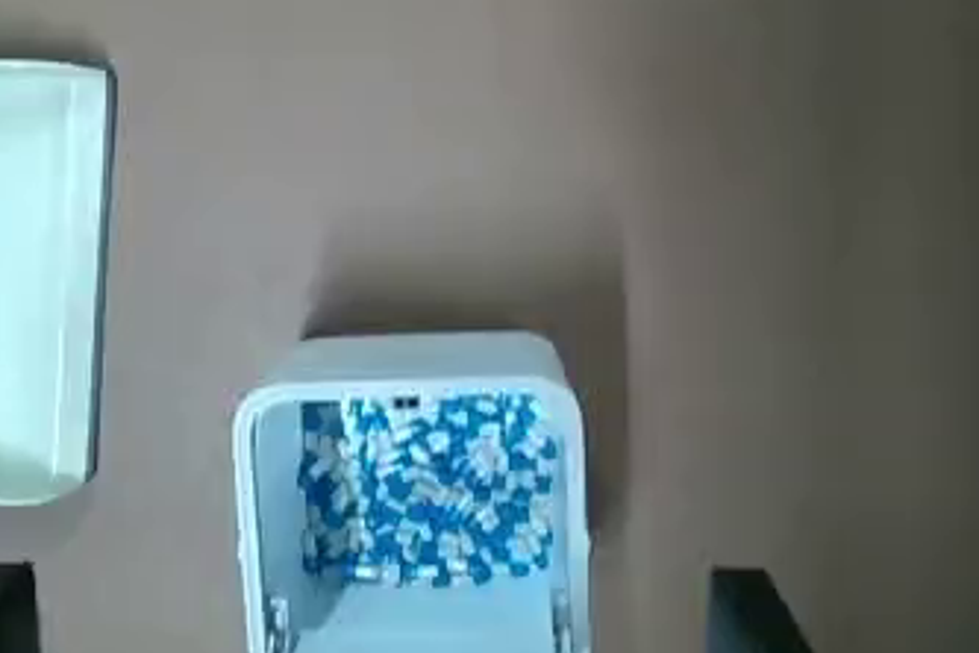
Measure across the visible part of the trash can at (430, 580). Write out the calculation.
Actual size ≈ 14.9 cm
Edges: (242, 580), (589, 580)
Apparent size = 589 - 242 = 347 px
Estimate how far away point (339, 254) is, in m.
0.598
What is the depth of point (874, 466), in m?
0.597
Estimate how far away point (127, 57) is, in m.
0.592
